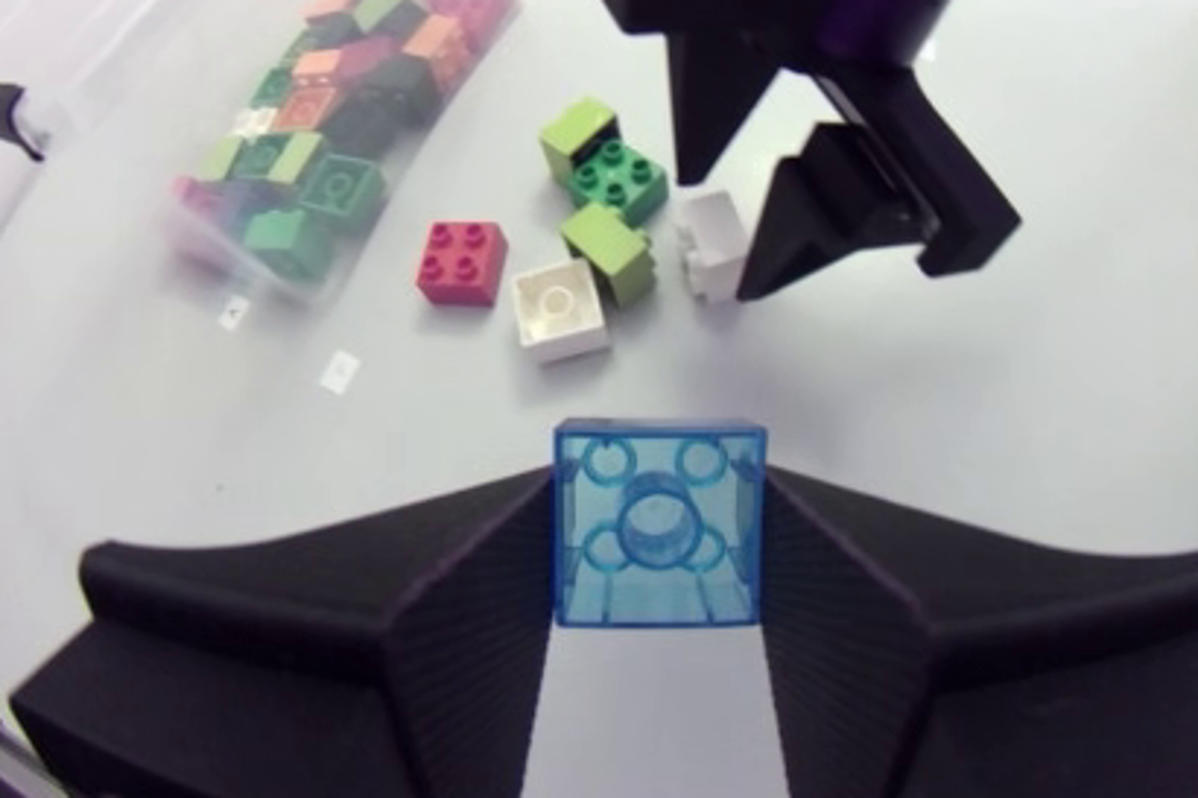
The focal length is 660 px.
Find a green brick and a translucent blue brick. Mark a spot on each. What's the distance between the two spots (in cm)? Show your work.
Green brick: at (615, 247), depth: about 25.0 cm
Translucent blue brick: at (655, 475), depth: about 9.7 cm
Difference in the image plane: about 5.0 cm
Depth difference = 25.0 - 9.7 = 15.3 cm
Distance = sqrt(difference in the image plane^2 + depth difference^2) = sqrt(5.0^2 + 15.3^2) = 16.1 cm
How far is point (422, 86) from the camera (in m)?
0.307
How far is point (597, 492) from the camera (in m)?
0.096
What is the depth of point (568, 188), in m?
0.292
